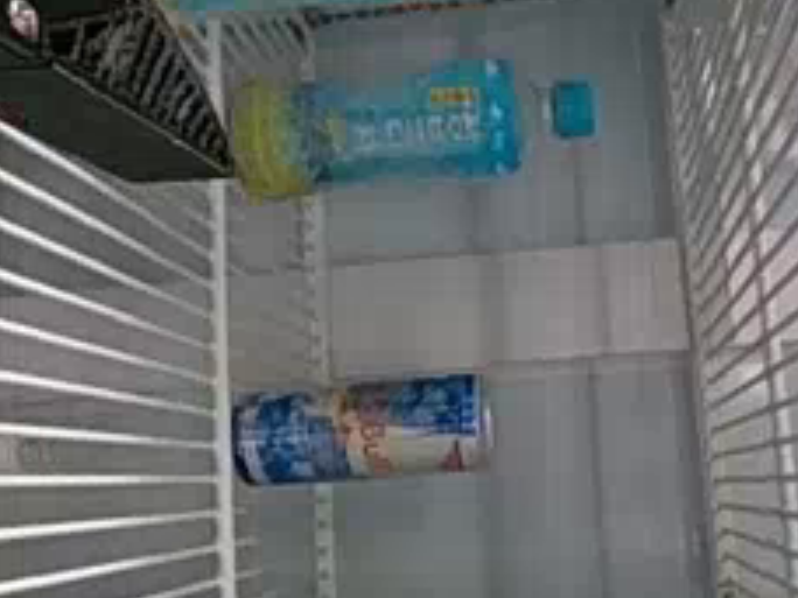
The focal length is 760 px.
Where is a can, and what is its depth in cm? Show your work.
Position in the image: (404, 428)
Endpoints: (236, 441), (487, 420)
Span in pixels = sqrt((487 - 236)^2 + (441 - 420)^2) = 252 px
True span: about 13.2 cm
Distance from the camera = focal length * true span / span in pixels = 760 * 13.2 / 252 = 39.8 cm
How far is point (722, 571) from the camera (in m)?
0.51
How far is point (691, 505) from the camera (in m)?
0.55
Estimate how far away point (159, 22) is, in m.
0.15
